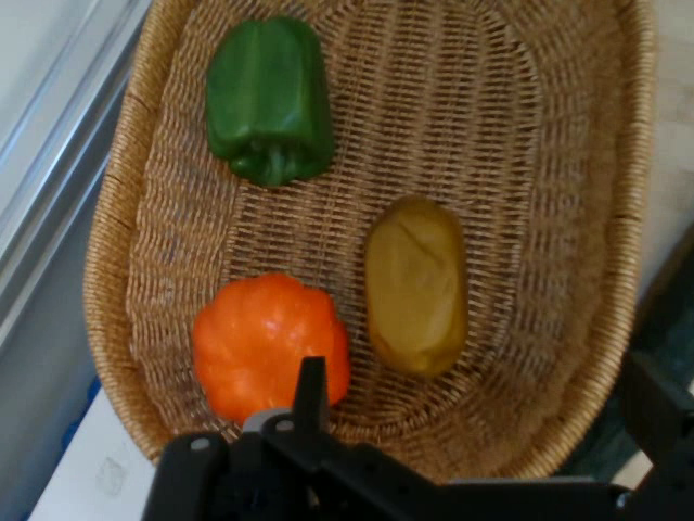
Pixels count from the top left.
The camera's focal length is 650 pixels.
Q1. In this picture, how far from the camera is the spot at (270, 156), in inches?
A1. I'd estimate 14.4 inches.

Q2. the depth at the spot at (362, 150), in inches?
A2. I'd estimate 15.5 inches.

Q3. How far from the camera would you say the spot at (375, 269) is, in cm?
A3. Maybe 31.6 centimeters.

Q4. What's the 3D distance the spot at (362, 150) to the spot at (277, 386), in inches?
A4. ~6.1 inches

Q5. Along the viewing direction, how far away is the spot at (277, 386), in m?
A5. Depth: 0.318 meters.

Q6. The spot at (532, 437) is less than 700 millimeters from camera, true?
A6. yes

